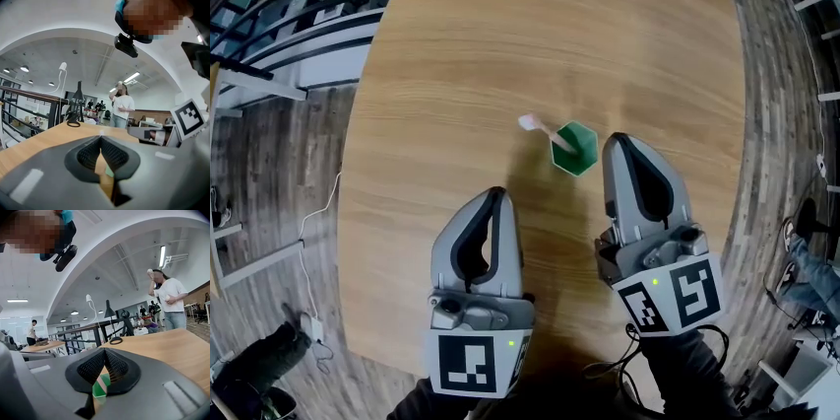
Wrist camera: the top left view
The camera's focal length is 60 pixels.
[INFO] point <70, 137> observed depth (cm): 33.7
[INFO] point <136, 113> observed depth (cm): 407.1
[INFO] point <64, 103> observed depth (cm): 74.3
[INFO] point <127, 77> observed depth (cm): 376.6
